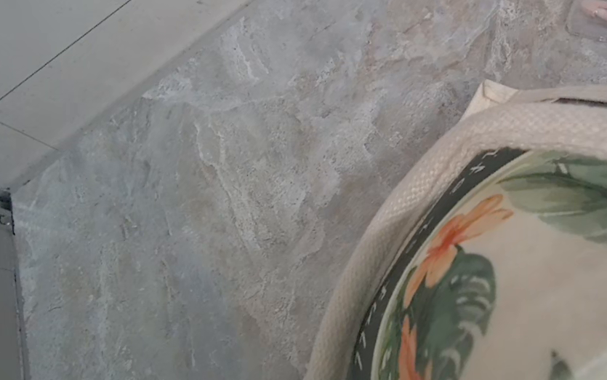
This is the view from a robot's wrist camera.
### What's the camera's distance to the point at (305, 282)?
443 millimetres

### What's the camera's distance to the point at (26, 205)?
667 millimetres

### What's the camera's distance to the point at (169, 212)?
551 millimetres

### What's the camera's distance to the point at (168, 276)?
523 millimetres

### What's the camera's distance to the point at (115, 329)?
533 millimetres

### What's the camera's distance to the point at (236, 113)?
552 millimetres

